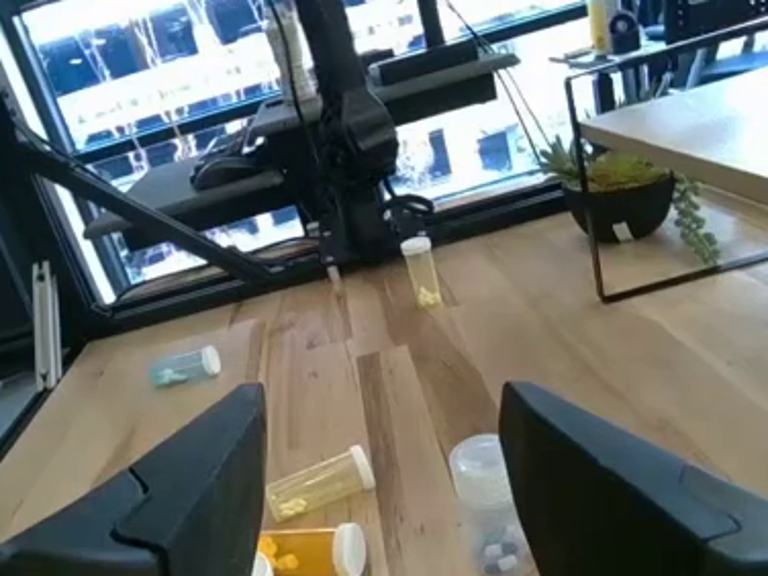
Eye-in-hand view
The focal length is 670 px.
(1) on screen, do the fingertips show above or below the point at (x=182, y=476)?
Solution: above
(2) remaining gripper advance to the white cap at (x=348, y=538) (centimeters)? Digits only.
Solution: 16.9
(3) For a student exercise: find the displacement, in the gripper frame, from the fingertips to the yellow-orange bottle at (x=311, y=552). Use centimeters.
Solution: left: 2.2, then down: 18.5, then forward: 17.3
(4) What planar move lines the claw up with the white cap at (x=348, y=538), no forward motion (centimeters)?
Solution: left: 0.4, then down: 17.2
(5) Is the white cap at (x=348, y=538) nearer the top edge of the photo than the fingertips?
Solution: no
